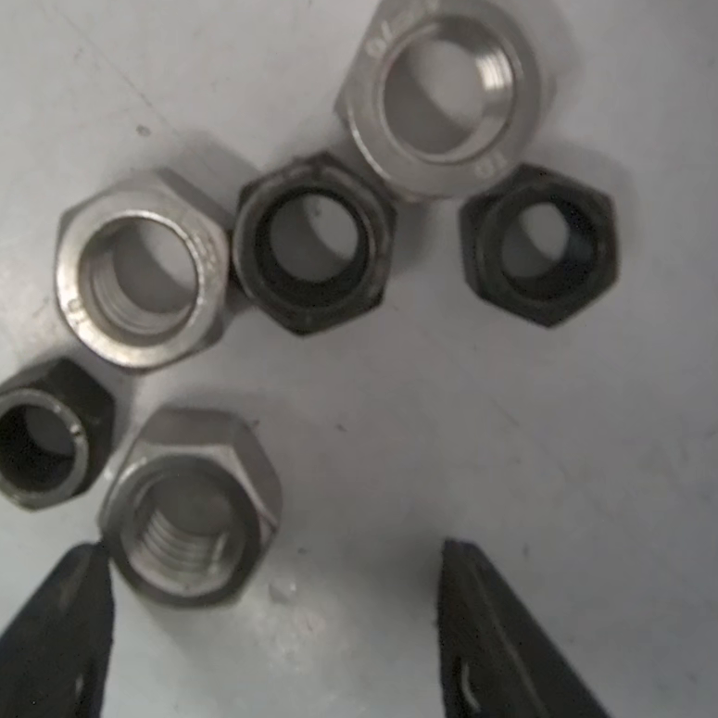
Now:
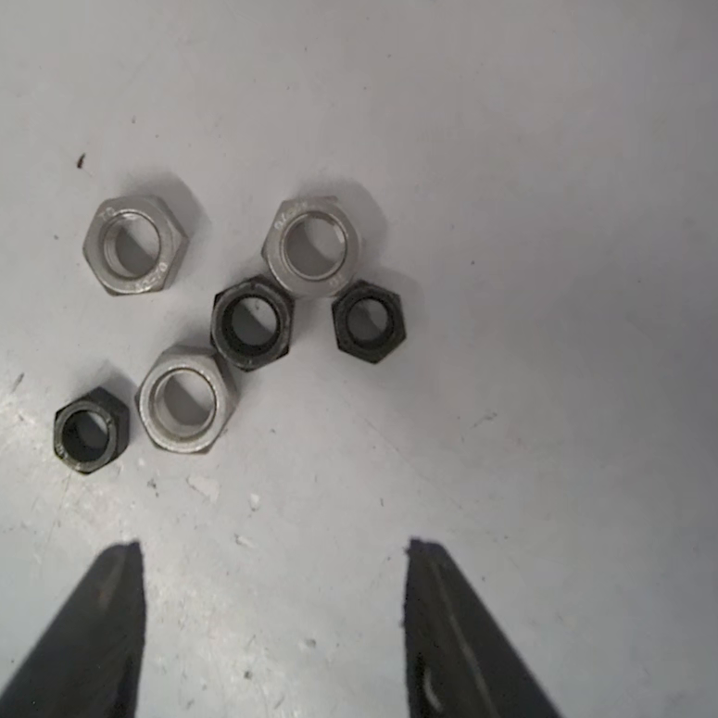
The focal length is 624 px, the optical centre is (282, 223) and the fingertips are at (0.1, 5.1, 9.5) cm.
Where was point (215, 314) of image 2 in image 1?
[241, 226]
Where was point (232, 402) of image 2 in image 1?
[271, 379]
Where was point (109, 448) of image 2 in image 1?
[76, 472]
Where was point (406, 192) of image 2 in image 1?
out of view
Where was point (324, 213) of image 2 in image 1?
[472, 22]
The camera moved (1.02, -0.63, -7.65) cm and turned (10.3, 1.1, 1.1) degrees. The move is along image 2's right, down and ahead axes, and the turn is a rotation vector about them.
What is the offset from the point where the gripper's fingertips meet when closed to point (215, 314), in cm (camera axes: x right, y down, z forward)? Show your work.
In image 1: (241, 226)
Lens distortion: small, but non-square pixels can throw off triangulation
Depth: about 15.5 cm
Right of the camera: about -1.7 cm
Down from the camera: about 2.1 cm
Offset = (right, down, depth) - fingertips = (-1.7, 2.1, 15.5) - (0.1, 5.1, 9.5) = (-1.8, -3.0, 6.0) cm
Between the fingers? no
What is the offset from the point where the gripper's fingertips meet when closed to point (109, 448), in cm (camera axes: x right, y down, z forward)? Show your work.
In image 1: (76, 472)
Lens distortion: small
With the camera's turn undone = (76, 472) rotated by (-10.3, -1.1, -1.1) degrees = (48, 621)
Disparity in y = 621 - 448 = 173 px
Pixels from centre = 621 - 223 = 398 px
Depth = (focal length * move down - pixels from centre * move ahead) / disparity = (624 * (-0.63) - 398 * (-7.65)) / 173 = (-393.12 - (-3044.7)) / 173 = 2651.58 / 173 = 15.3 cm
Right of the camera: about -4.2 cm
Down from the camera: about 5.2 cm
Offset = (right, down, depth) - fingertips = (-4.2, 5.2, 15.3) - (0.1, 5.1, 9.5) = (-4.3, 0.1, 5.8) cm
Between the fingers? no
